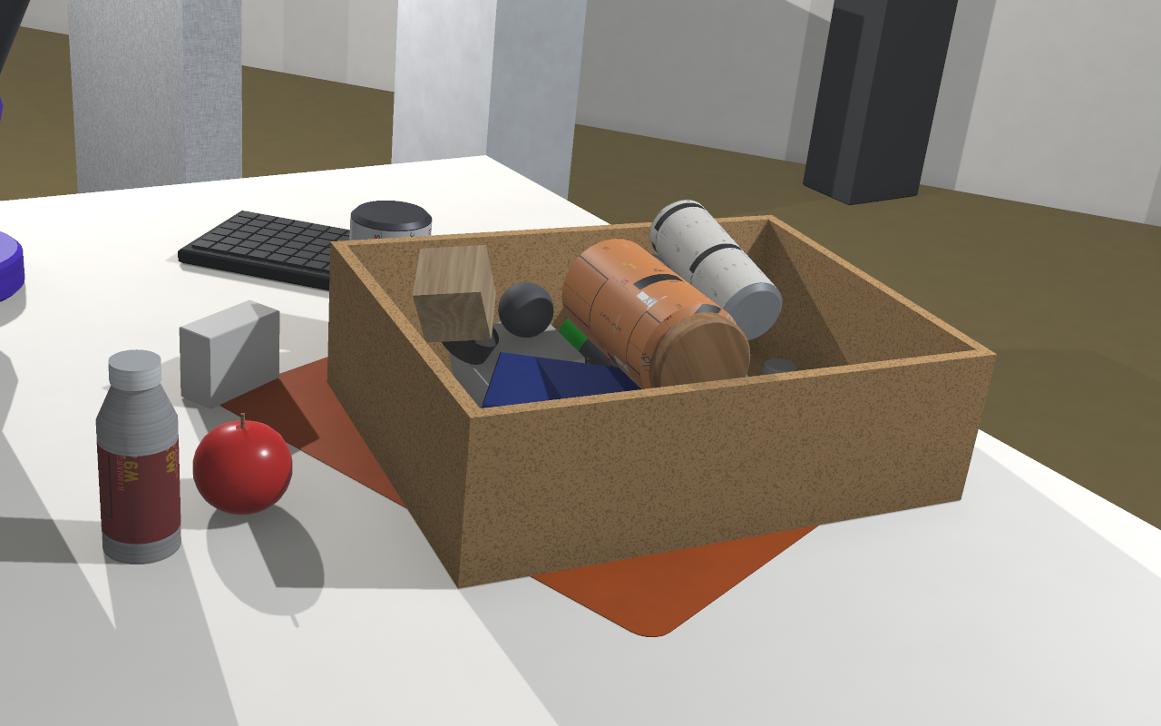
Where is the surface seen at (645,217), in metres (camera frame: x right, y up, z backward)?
(0.176, 0.394, -3.719)

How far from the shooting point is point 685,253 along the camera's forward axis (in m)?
1.073

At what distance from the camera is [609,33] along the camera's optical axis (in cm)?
438.3

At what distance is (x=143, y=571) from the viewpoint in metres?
0.842

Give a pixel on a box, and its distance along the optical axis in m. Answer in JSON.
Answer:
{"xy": [229, 353], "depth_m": 1.037}

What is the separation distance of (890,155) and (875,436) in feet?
10.502

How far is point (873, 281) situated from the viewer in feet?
3.566

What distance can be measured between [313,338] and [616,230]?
27.5 centimetres

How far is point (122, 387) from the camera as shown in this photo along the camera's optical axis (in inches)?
31.78

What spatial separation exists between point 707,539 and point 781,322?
1.065 ft

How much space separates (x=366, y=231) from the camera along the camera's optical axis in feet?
3.594

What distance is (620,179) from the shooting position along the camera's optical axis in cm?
401.6

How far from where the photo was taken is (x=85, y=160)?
9.127ft

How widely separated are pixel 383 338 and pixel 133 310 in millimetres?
348

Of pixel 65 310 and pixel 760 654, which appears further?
pixel 65 310

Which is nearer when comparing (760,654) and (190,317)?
(760,654)

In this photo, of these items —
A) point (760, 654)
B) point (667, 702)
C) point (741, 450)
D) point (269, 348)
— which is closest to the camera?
point (667, 702)

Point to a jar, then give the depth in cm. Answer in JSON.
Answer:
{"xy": [651, 318], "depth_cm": 91.3}

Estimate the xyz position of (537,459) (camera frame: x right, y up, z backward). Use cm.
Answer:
(-2.6, -5.9, -84.1)
